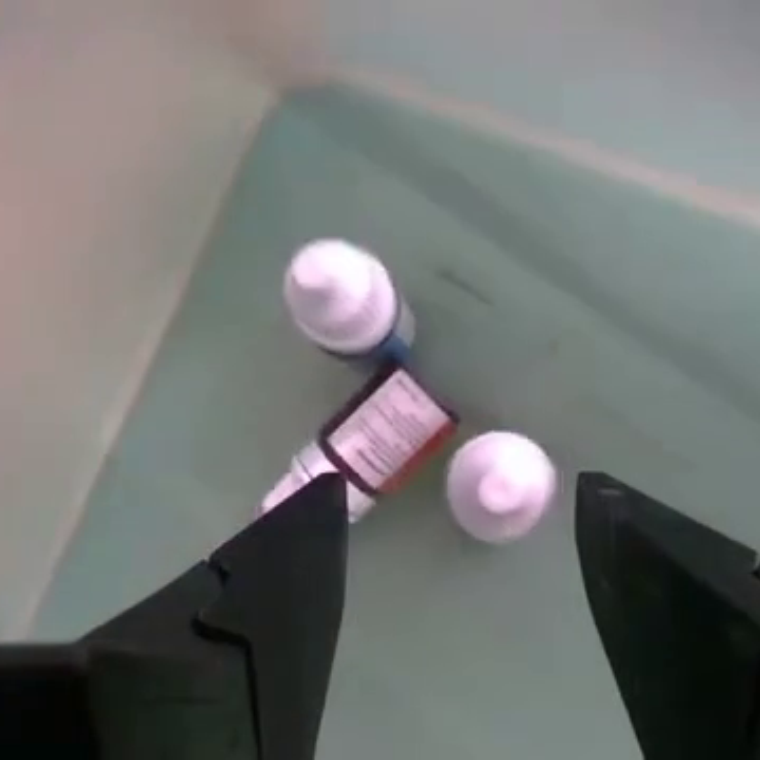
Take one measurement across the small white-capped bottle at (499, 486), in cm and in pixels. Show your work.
Physical span ≈ 1.7 cm
Edge pixels: (461, 448), (536, 522)
Span in pixels = sqrt((536 - 461)^2 + (522 - 448)^2) = 105 px
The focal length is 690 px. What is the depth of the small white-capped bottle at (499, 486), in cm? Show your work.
Depth = focal length * physical span / span in pixels = 690 * 1.7 / 105 = 11.2 cm
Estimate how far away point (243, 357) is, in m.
0.16
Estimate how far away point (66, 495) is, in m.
0.16
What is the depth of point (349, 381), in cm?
15.2
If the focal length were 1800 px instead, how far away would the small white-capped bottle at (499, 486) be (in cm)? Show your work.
Depth = focal length * physical span / span in pixels = 1800 * 1.7 / 105 = 29.1 cm
